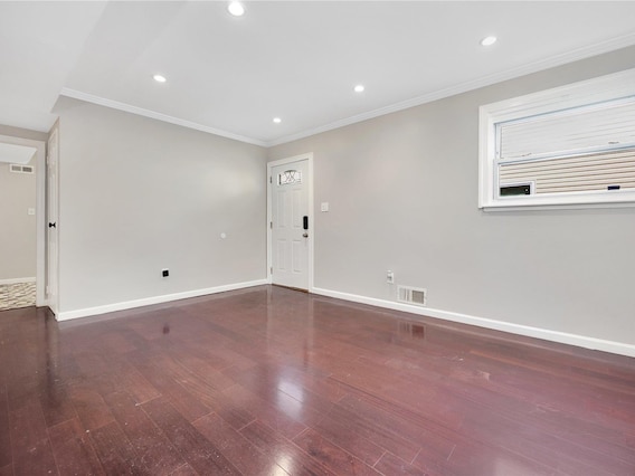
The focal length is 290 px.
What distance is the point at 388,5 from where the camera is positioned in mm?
1984

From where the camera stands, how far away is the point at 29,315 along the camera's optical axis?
11.8 ft

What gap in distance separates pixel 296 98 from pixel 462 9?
193 centimetres

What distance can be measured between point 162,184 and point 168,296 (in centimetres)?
158

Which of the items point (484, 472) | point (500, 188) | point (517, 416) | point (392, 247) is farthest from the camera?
point (392, 247)

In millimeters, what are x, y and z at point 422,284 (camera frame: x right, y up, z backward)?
(1259, -557, -3448)

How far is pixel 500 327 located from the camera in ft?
9.53

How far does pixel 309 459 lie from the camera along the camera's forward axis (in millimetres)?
1327

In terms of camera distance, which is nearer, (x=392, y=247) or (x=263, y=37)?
(x=263, y=37)

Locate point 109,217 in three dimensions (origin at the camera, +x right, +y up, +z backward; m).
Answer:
(-2.57, 0.26, -3.61)

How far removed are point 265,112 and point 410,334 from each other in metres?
3.26

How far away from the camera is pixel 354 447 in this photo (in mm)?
1398

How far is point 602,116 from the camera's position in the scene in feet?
8.04

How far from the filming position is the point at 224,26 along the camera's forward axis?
86.6 inches

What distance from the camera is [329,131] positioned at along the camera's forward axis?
14.3 ft

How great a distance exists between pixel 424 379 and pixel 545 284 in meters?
1.62

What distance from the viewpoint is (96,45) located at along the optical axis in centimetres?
241

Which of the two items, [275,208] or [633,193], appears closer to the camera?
[633,193]

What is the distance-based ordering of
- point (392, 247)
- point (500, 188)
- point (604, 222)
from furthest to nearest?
point (392, 247) → point (500, 188) → point (604, 222)

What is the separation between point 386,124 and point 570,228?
89.7 inches

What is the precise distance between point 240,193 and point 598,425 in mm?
4808

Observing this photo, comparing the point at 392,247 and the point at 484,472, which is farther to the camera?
the point at 392,247

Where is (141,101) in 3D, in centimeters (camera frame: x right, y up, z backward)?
(-213, 166, -353)
